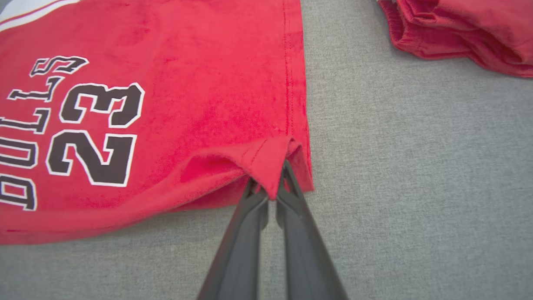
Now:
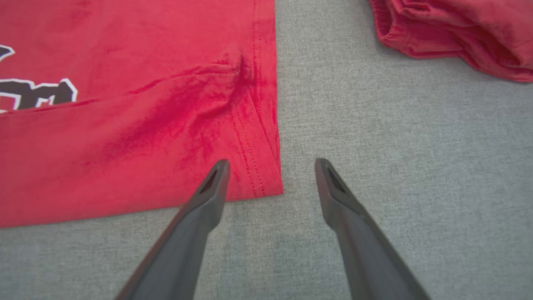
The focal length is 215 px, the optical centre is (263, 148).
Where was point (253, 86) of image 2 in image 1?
[286, 85]
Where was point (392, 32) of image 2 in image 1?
[405, 38]
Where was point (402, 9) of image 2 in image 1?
[412, 19]
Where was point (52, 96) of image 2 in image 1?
[124, 97]
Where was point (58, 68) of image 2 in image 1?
[127, 74]
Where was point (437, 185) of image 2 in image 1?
[448, 167]
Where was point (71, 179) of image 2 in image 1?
[142, 161]
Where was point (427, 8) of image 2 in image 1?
[433, 17]
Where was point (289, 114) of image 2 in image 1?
[316, 108]
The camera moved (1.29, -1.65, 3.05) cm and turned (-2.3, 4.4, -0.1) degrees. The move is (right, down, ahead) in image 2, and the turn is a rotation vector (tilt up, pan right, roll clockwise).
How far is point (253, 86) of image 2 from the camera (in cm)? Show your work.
In image 1: (286, 85)
Lens distortion: small
Without the rotation = (286, 85) rotated by (2.3, -4.4, 0.1) degrees = (270, 76)
Shift in x = 270 - 253 = 17 px
Pixels from centre = 270 - 263 = 7 px
Depth = (focal length * move right - pixels from centre * move ahead) / shift = (215 * 1.29 - 7 * 3.05) / 17 = (277.35 - 21.35) / 17 = 256 / 17 = 15.1 cm
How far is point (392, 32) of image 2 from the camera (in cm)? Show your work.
In image 1: (405, 38)
Lens distortion: small
Without the rotation = (405, 38) rotated by (2.3, -4.4, 0.1) degrees = (385, 33)
Shift in x = 385 - 392 = -7 px, too small to triangulate
Depth ~ 15.1 cm
